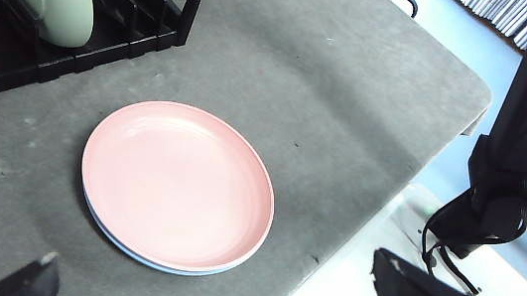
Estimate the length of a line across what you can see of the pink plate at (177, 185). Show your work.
True size ≈ 20.2 cm
Edges: (87, 141), (267, 231)
Size in pixels = sqrt((267 - 87)^2 + (231 - 141)^2) = 201 px
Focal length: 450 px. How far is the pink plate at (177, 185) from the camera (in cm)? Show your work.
Distance = focal length * true size / size in pixels = 450 * 20.2 / 201 = 45.2 cm
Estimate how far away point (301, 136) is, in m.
0.608
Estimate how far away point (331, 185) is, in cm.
57.2
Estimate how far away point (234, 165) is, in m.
0.518
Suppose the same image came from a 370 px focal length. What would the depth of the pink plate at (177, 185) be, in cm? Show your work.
Distance = focal length * true size / size in pixels = 370 * 20.2 / 201 = 37.2 cm
